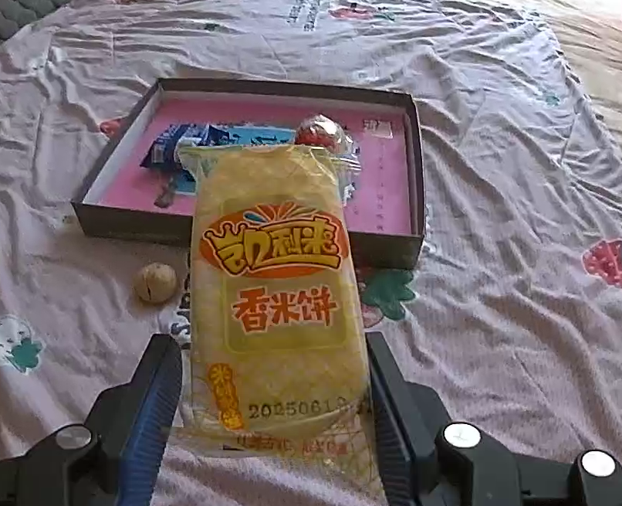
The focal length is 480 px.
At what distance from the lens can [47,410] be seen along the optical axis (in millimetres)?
270

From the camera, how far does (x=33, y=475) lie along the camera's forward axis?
0.199ft

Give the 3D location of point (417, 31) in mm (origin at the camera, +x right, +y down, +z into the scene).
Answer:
(178, -352, 690)

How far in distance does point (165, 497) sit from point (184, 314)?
0.145m

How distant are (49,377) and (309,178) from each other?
0.885ft

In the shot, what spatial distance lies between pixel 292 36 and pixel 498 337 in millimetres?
530

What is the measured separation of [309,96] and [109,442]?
0.503 m

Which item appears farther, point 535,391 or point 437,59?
point 437,59

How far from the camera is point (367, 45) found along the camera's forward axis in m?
0.638

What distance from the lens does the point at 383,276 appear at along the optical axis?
14.57 inches

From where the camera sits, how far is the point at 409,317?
34.3 cm

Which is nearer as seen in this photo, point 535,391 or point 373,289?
point 535,391

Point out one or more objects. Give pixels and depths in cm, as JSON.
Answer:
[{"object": "tray", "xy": [398, 256], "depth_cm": 37.4}, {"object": "yellow rice-cracker bag", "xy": [275, 286], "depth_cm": 10.8}]

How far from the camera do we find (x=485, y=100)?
1.817 feet

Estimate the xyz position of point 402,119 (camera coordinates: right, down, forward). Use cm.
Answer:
(10.5, -15.0, 51.7)

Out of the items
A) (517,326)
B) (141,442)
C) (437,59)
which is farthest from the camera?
(437,59)

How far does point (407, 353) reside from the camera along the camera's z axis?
0.320 metres

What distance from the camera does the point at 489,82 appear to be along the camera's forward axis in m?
0.591
